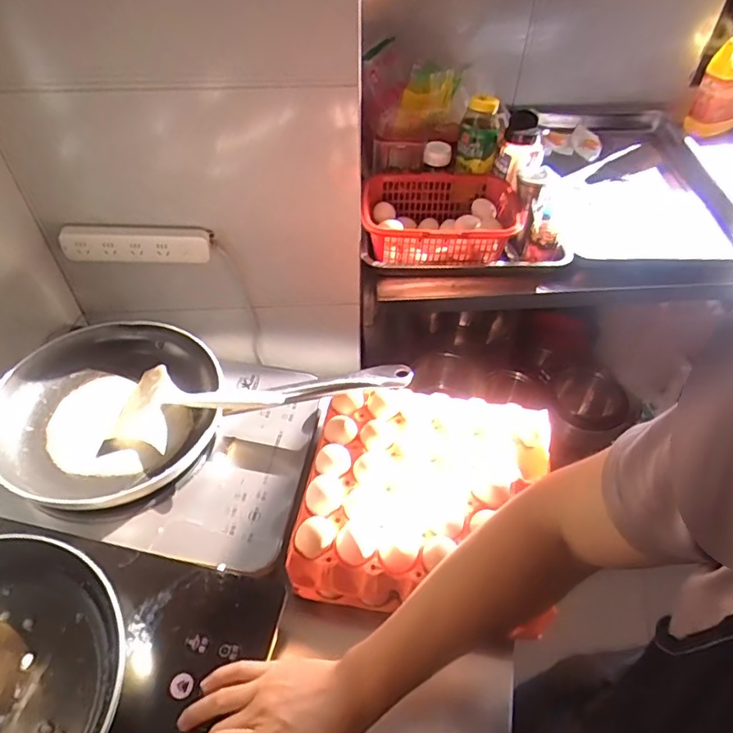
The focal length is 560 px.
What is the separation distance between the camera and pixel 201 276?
963 mm

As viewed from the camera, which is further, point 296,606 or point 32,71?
point 32,71

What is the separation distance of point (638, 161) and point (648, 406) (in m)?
0.637

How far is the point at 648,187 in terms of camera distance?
4.506ft

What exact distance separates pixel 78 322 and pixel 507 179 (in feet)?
2.805

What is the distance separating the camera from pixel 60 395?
777 millimetres

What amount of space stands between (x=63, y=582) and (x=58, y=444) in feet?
0.677

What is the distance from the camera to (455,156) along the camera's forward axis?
3.651 ft

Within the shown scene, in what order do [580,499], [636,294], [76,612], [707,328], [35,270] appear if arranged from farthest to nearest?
1. [707,328]
2. [636,294]
3. [35,270]
4. [76,612]
5. [580,499]

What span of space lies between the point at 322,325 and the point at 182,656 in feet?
2.222

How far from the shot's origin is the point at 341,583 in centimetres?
61.6

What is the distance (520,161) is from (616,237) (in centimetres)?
66.2

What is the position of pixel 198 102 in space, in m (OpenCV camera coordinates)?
(-0.311, -0.489, 1.027)

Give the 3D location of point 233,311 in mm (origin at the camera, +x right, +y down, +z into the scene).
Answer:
(-252, -103, 1050)

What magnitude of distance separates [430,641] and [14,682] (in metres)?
0.394

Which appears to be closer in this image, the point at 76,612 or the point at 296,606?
the point at 76,612

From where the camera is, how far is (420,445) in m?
0.714

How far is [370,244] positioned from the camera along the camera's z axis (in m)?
1.018

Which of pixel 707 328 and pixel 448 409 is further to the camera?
pixel 707 328

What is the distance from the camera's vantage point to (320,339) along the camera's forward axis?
113.6 centimetres

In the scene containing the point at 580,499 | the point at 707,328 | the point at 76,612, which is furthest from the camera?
the point at 707,328

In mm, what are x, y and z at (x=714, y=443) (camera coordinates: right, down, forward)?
(930, 205, 1485)

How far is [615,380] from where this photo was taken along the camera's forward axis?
4.977 feet
